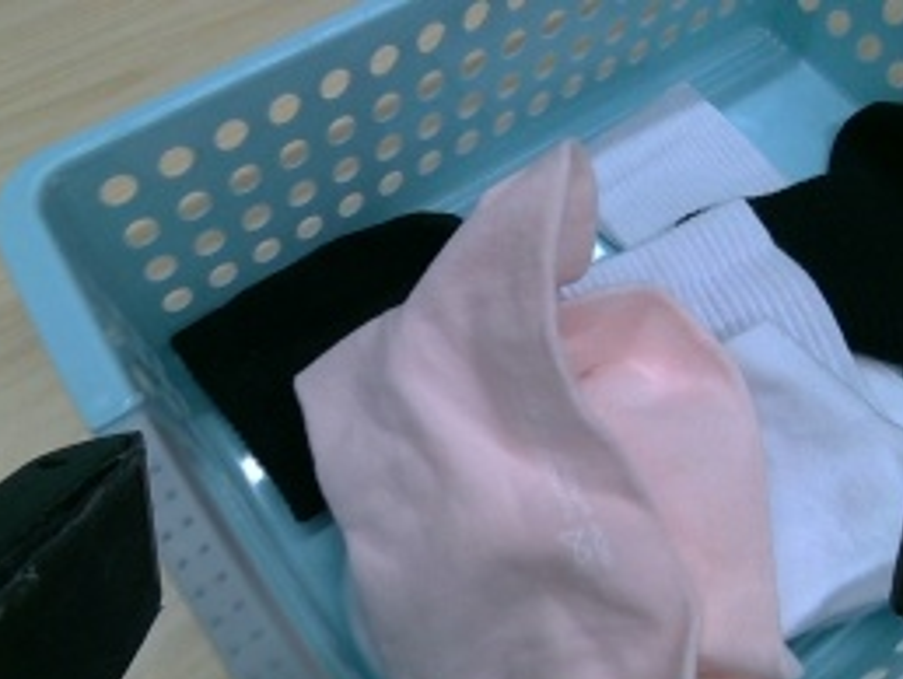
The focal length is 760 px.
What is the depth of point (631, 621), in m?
0.175
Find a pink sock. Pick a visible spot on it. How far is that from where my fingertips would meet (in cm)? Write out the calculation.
Where the fingertips would meet: pixel (524, 463), depth ≈ 11.2 cm
Pink sock: pixel (537, 509), depth ≈ 18.0 cm
Ahead = object depth − fingertip depth = 18.0 − 11.2 = 6.8 cm
Right of the fingertips ≈ 1.0 cm
Down from the fingertips ≈ 1.5 cm
Total distance = √(ahead² + right² + down²) = √(6.8² + 1.0² + 1.5²) = 7.0 cm
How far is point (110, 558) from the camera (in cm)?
7.8
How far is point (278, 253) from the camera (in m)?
0.232
